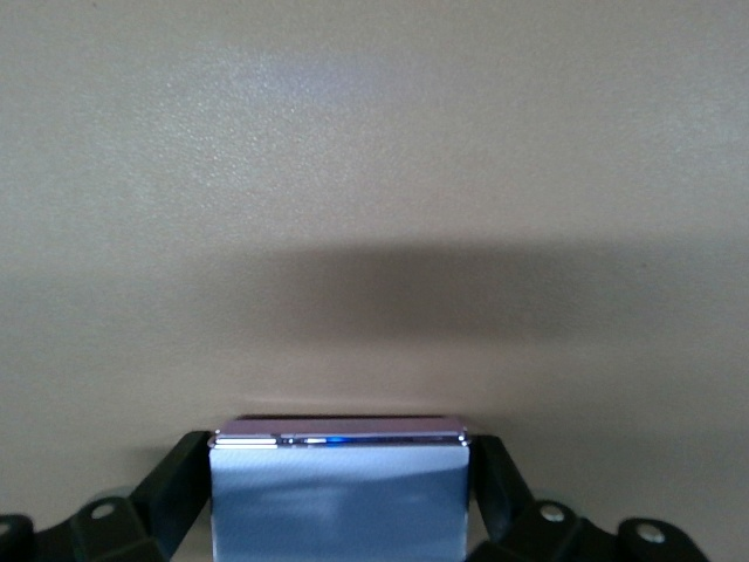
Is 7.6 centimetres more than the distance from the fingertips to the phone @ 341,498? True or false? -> True.
